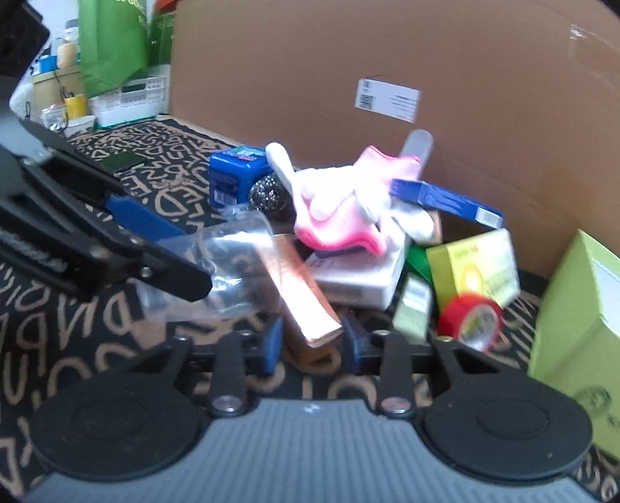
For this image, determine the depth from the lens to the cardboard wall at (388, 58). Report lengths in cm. ~25.8cm
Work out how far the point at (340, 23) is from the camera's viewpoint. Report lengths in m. ~0.270m
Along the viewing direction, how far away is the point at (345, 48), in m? ~0.282m
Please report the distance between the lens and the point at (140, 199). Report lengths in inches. ~10.5in
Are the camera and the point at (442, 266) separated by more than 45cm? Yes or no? No
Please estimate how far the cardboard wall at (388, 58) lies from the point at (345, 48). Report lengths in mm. ~60mm
